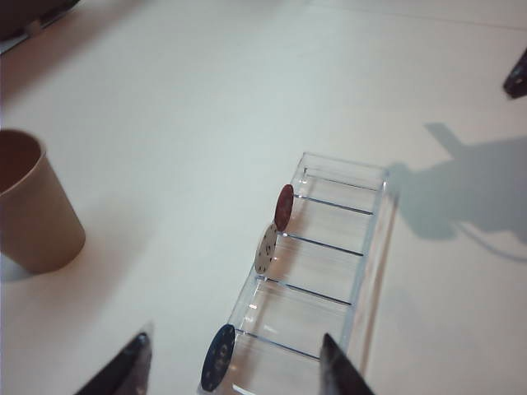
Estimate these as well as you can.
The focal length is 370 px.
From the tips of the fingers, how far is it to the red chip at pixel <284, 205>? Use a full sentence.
The Euclidean distance from the gripper fingertips to the red chip at pixel <284, 205> is 7.9 in.

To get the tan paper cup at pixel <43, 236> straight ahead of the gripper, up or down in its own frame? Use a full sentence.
To aim directly at the tan paper cup at pixel <43, 236>, the end effector must shift, in its own frame, down.

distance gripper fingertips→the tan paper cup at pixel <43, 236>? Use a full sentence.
The distance separating the tan paper cup at pixel <43, 236> from the fingertips is 9.0 in.

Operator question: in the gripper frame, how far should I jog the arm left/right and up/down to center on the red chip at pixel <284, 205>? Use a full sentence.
Aligning the claw with the red chip at pixel <284, 205> in the tool frame takes 0.7 in to the right and 2.6 in down.

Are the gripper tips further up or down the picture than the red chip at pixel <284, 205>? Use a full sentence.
The gripper tips are further down in the picture.

